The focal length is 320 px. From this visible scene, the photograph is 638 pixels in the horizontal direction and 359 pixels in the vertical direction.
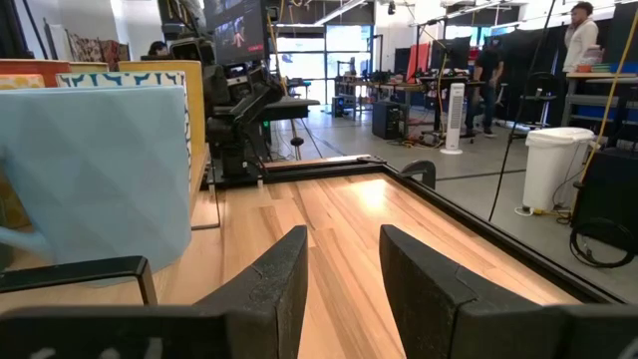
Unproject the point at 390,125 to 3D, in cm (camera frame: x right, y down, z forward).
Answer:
(111.4, -84.5, 490.0)

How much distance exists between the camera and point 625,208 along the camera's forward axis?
6.337ft

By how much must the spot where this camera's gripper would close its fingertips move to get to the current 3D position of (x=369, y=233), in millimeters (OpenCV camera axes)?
(72, 65, 401)

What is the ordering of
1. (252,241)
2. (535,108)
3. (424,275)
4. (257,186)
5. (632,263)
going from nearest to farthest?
(424,275)
(252,241)
(257,186)
(632,263)
(535,108)

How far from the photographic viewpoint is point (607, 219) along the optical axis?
6.610 feet

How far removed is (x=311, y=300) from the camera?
36.2 centimetres

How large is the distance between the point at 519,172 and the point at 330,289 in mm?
3932

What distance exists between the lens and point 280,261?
0.252 ft

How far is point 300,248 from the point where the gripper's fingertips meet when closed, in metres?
0.027

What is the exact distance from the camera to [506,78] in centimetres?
428.7

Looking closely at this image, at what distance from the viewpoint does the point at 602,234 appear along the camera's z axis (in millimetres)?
2073

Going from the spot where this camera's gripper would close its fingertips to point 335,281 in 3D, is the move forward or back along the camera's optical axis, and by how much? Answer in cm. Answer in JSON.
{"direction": "forward", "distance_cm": 28.4}

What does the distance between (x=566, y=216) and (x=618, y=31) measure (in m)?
2.217

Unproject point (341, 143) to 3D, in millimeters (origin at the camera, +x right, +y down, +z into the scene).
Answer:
(338, -516, 4423)

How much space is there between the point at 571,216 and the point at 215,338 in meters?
3.106

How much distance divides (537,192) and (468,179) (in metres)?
0.736

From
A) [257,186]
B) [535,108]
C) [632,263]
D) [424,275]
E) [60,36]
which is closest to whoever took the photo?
[424,275]

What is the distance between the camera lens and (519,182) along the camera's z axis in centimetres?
328.3

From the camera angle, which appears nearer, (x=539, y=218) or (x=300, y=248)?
(x=300, y=248)

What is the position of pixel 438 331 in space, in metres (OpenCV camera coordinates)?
(0.025, 0.031, 0.067)

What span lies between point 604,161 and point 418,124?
3.092 meters

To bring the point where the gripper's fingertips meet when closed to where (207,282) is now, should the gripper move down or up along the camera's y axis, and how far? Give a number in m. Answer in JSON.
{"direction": "down", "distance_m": 0.106}

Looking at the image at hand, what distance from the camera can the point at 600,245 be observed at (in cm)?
208.2

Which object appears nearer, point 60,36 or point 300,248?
point 300,248

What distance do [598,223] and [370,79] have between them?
3765 mm

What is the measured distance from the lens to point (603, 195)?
2.029m
